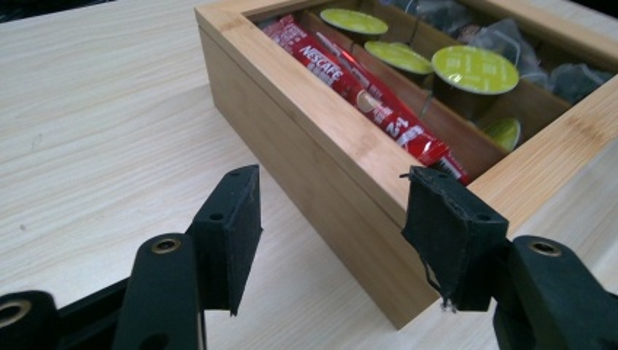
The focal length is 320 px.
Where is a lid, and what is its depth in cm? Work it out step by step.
Location: (472, 69)
Opposite edges: (432, 59), (518, 80)
Size in pixels = √((518 - 432)² + (80 - 59)²) = 89 px
Real size ≈ 5.3 cm
Depth = focal length × real size / size in pixels = 320 × 5.3 / 89 = 19.1 cm
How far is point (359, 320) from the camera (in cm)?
17.8
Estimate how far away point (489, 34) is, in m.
0.233
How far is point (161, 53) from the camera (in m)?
0.330
